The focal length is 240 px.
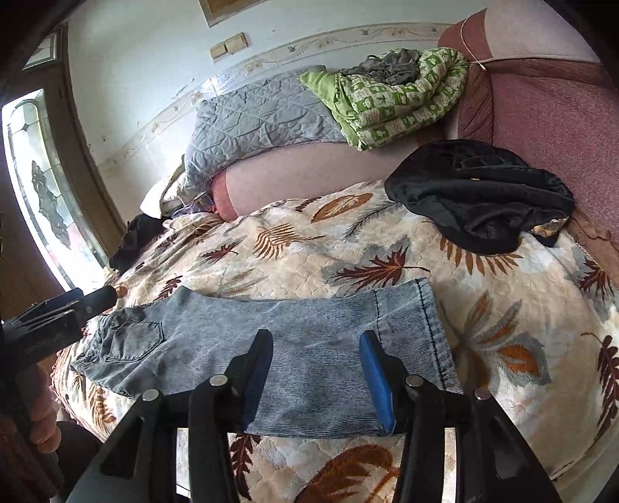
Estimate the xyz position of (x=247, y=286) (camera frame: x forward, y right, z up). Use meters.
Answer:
(0.404, -0.116, -0.024)

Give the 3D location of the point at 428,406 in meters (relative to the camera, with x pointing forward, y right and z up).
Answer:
(0.061, 0.036, -0.043)

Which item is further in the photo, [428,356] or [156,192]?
[156,192]

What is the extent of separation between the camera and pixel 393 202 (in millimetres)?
484

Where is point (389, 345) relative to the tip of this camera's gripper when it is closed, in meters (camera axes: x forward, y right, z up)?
(0.085, 0.071, -0.033)

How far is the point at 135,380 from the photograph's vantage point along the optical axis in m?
0.23

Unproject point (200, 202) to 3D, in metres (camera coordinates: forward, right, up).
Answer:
(0.787, -0.422, 0.262)

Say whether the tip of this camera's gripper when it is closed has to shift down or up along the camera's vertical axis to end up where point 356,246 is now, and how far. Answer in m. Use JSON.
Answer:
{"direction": "up", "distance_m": 0.081}

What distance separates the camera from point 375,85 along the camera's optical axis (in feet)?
1.50

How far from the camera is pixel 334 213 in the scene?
20.56 inches

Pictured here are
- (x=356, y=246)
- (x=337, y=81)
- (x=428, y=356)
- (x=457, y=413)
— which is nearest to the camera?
(x=457, y=413)

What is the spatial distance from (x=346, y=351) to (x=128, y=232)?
1028 mm

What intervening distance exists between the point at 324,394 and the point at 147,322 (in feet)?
1.22

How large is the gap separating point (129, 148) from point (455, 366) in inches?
63.01

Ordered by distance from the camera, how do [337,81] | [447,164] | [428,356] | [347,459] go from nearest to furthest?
1. [347,459]
2. [428,356]
3. [447,164]
4. [337,81]

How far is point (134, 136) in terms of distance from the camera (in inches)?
34.05

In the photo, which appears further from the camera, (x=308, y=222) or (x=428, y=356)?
(x=308, y=222)

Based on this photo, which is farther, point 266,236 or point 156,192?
point 156,192

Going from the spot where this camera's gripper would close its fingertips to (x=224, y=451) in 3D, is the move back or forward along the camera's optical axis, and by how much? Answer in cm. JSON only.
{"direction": "back", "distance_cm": 8.3}

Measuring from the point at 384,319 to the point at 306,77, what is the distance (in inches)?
30.45

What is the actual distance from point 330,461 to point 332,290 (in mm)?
221

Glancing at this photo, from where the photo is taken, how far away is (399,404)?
6.7cm

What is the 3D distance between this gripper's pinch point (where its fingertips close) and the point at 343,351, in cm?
10.8

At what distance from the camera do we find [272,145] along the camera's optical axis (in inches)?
25.80

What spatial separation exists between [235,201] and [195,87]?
65.7cm

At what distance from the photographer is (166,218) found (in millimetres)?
844

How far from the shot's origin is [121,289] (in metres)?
0.54
